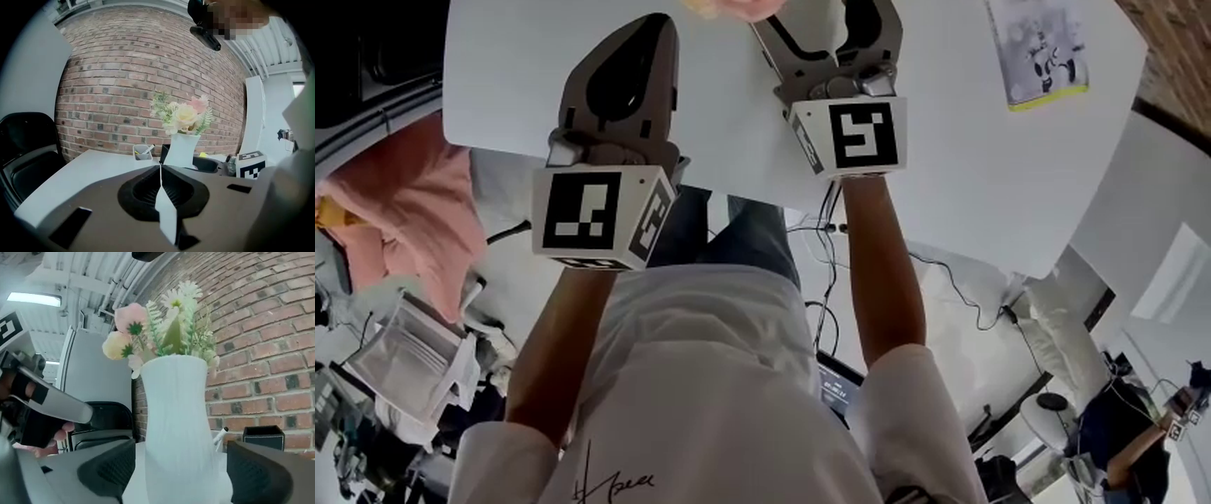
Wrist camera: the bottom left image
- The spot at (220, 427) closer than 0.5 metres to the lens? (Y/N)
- Y
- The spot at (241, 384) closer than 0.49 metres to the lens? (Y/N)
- Y
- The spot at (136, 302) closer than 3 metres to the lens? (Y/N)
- Y
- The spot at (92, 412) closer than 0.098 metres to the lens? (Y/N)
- N
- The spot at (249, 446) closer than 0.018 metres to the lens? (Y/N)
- N
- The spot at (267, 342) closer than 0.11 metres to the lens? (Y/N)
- N
